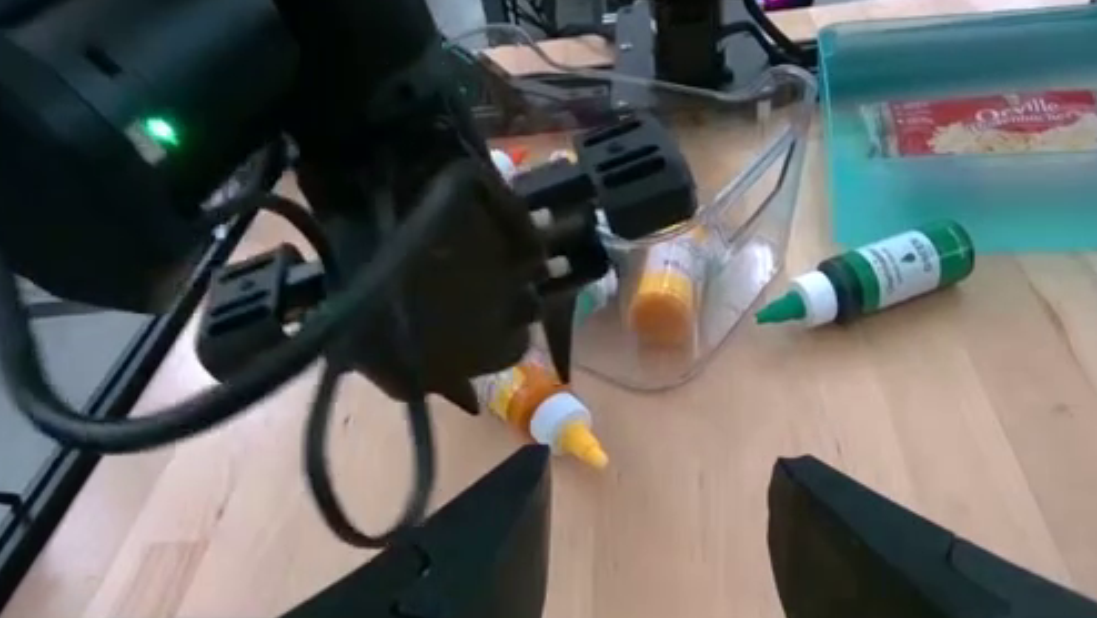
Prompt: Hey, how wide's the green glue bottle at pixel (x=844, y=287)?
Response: 1.3 in

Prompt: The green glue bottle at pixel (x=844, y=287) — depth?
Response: 14.6 in

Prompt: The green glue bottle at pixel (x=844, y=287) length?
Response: 4.7 in

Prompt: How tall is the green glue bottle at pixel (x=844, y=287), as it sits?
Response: 1.3 in

